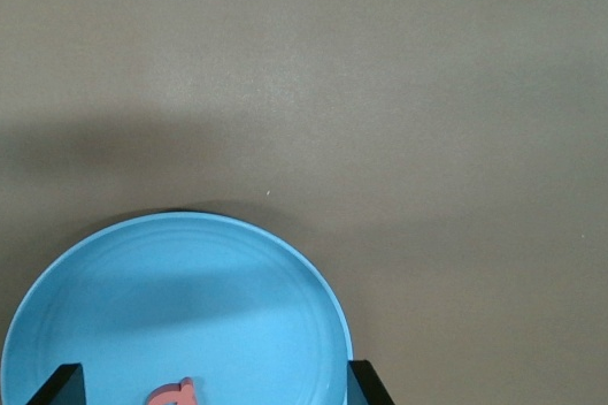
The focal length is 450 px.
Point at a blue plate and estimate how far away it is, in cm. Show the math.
Location: (166, 298)
Edges: (5, 345), (351, 345)
Size in the image = 351 - 5 = 346 px
Real size ~ 19.0 cm
Distance from the camera = focal length * real size / size in the image = 450 * 19.0 / 346 = 24.7 cm
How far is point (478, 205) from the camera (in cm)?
27.7
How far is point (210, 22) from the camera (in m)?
0.242
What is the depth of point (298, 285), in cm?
26.0
